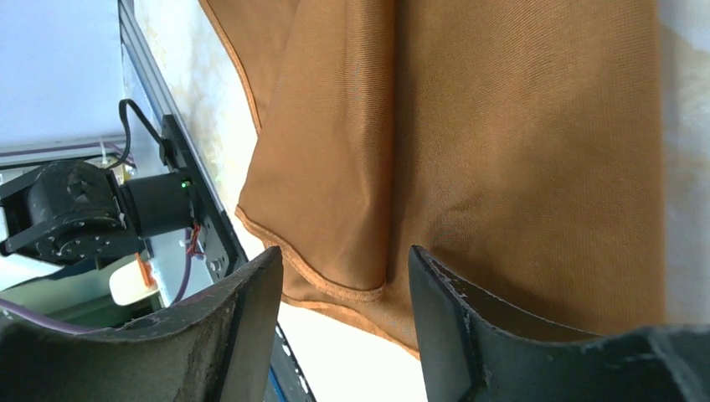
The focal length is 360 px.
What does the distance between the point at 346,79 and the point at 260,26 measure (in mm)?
112

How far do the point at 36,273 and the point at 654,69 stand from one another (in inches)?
17.00

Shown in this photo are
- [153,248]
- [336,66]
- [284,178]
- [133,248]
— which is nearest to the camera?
[336,66]

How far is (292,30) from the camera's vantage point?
0.531 ft

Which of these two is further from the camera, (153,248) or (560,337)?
(153,248)

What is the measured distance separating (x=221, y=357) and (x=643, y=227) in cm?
10.7

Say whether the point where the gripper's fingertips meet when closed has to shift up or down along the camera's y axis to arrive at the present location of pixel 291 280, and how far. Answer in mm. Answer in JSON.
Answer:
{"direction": "down", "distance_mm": 31}

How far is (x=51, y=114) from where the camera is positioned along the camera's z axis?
22.10 inches

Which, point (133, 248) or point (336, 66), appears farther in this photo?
point (133, 248)

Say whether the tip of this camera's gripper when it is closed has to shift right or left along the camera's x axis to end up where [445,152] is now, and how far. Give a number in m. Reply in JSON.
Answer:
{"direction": "right", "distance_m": 0.038}

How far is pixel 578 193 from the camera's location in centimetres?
10.1

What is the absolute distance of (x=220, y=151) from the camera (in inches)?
12.82

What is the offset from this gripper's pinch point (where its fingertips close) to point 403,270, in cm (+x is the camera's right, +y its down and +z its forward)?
(2.6, 1.0, 1.4)

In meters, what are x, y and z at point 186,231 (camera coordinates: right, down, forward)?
(-0.207, 0.034, 0.441)

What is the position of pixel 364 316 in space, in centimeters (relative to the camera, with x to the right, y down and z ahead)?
(0.5, 5.8, 18.7)

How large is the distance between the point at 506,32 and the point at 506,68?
1.0 cm

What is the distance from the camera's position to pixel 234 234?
0.35 metres

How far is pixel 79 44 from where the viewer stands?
0.51 meters

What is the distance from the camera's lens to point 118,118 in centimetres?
63.3

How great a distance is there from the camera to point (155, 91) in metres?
0.45

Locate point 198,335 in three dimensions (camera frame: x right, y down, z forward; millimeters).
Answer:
(-29, 24, 66)

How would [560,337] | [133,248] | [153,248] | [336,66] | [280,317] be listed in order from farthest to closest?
[153,248] → [133,248] → [280,317] → [336,66] → [560,337]

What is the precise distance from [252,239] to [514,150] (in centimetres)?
25.2

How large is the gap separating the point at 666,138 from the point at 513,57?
0.148 ft

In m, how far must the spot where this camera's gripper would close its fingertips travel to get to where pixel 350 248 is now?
0.009

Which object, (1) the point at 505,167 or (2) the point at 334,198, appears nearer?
(1) the point at 505,167

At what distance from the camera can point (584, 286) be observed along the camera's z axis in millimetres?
104
